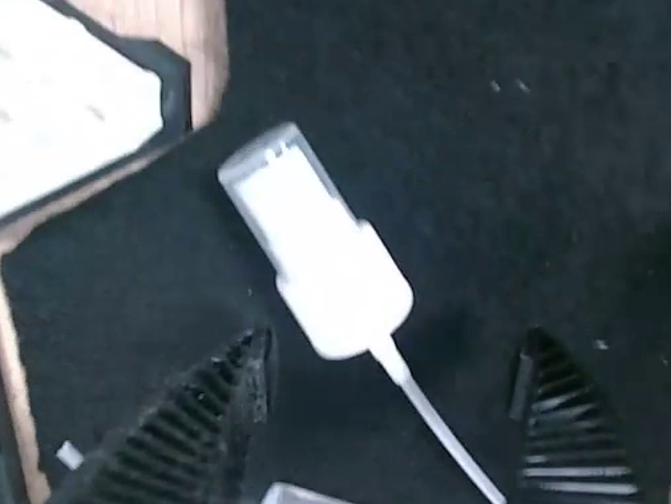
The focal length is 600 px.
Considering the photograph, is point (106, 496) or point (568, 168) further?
point (568, 168)

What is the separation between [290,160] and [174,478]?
5.9 centimetres

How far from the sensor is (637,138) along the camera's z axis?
120 millimetres

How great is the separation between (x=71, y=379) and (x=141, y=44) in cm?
8.5

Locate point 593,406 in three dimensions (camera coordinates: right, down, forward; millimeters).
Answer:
(42, 25, 99)

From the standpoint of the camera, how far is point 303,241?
0.12 meters

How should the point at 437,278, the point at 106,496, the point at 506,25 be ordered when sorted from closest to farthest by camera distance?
the point at 106,496 < the point at 506,25 < the point at 437,278

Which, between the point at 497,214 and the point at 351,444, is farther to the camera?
the point at 351,444

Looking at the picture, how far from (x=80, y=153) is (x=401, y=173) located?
0.06 meters

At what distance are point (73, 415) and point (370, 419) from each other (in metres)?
0.08

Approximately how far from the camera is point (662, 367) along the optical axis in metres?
0.14

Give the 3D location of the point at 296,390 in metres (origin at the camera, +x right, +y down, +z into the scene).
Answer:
(-0.010, 0.035, 0.149)

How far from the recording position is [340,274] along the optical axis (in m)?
0.12

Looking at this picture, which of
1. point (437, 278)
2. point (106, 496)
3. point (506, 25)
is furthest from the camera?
point (437, 278)

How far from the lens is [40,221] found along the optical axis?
5.17 inches

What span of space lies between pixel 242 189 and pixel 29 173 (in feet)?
0.13

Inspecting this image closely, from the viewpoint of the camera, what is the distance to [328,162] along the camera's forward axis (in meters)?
0.12

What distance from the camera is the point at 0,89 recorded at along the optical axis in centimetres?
10.5

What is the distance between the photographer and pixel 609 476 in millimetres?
87

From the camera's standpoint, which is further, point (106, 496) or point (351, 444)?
point (351, 444)

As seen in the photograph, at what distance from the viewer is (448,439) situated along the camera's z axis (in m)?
0.15

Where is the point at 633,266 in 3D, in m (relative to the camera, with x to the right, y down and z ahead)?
(0.064, 0.003, 0.132)

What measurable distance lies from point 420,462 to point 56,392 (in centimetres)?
9.6
